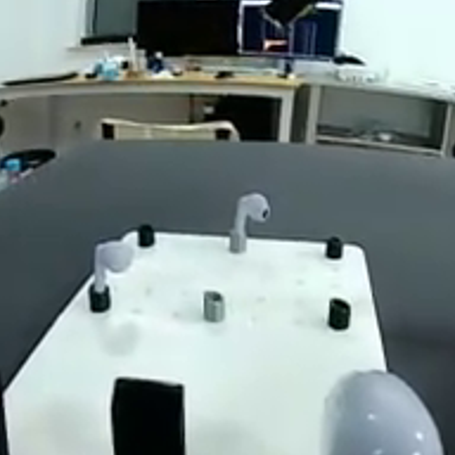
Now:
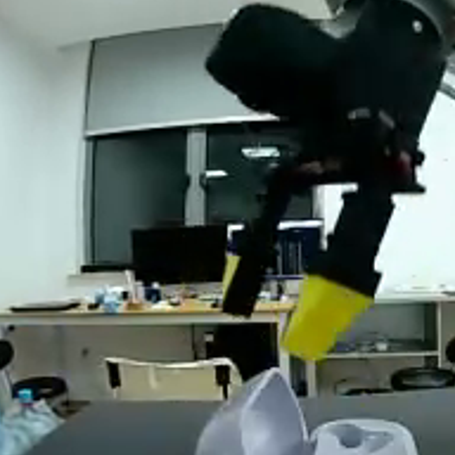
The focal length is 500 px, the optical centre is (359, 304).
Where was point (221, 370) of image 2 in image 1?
[221, 133]
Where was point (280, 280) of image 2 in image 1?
[289, 59]
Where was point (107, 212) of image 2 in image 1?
out of view
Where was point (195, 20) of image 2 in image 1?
out of view
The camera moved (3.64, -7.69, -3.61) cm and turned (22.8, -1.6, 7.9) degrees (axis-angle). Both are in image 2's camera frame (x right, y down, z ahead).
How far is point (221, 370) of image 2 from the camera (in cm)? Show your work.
Match in image 1: (221, 133)
Lens distortion: too large to triangulate
Depth ≈ 146.2 cm
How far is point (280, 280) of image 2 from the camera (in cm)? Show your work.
Match in image 1: (289, 59)
Lens distortion: too large to triangulate
Depth ≈ 258.2 cm
